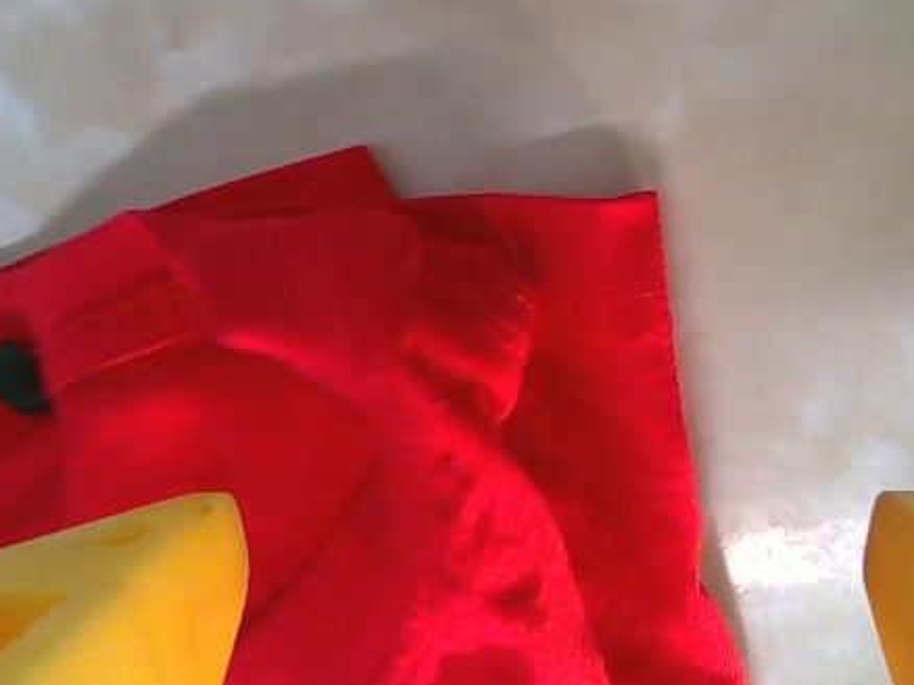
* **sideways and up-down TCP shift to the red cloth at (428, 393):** Left: 1.7 cm and up: 0.4 cm.
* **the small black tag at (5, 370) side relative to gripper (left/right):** Left.
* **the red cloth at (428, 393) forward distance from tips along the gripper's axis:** 2.1 cm.
